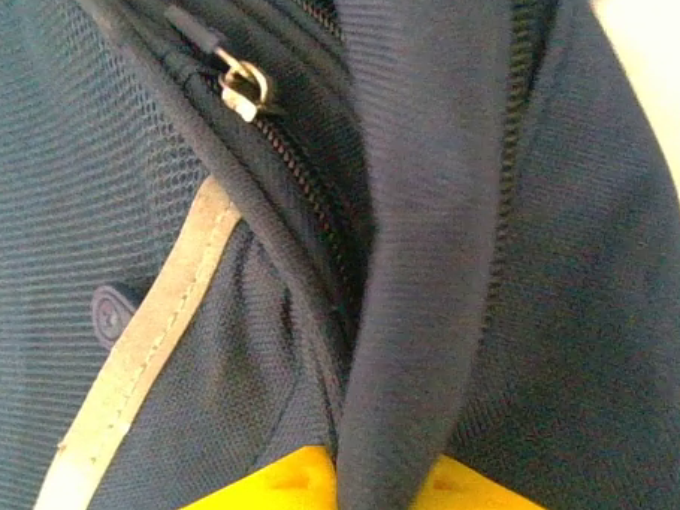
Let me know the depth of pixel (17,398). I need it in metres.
Pixel (17,398) sits about 0.150m away.

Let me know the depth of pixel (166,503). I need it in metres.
Pixel (166,503) sits about 0.121m away.

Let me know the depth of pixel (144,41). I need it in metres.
Pixel (144,41) sits about 0.107m away.

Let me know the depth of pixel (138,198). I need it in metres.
Pixel (138,198) sits about 0.116m away.

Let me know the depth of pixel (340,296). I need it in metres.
Pixel (340,296) sits about 0.098m away.

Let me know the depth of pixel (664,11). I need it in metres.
Pixel (664,11) sits about 0.114m away.

